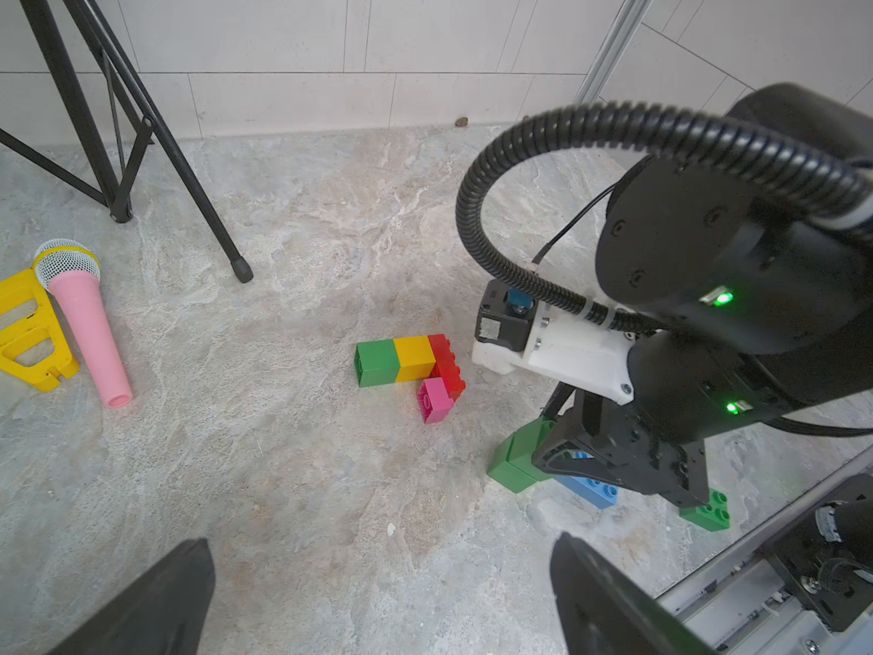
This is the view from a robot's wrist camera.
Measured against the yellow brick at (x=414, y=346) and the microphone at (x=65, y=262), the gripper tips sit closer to the yellow brick.
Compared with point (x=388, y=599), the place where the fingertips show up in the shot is higher.
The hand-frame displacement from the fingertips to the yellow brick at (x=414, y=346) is 1.2 inches to the right, 3.2 inches down and 10.4 inches forward.
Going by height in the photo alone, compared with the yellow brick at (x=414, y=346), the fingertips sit lower.
